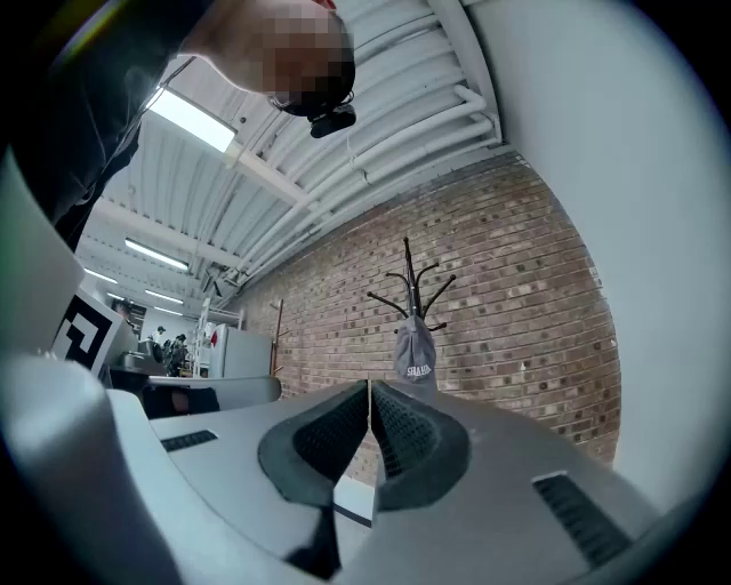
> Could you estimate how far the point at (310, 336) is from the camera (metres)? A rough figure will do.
The point at (310, 336) sits about 1.44 m away.
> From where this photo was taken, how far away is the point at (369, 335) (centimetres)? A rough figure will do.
Looks like 111 cm.
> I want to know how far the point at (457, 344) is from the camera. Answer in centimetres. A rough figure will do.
That's 80 cm.
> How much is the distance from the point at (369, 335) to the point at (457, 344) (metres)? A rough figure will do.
It's about 0.54 m.
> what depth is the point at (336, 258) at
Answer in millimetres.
Depth: 1562 mm.
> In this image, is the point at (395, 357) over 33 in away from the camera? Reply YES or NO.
NO
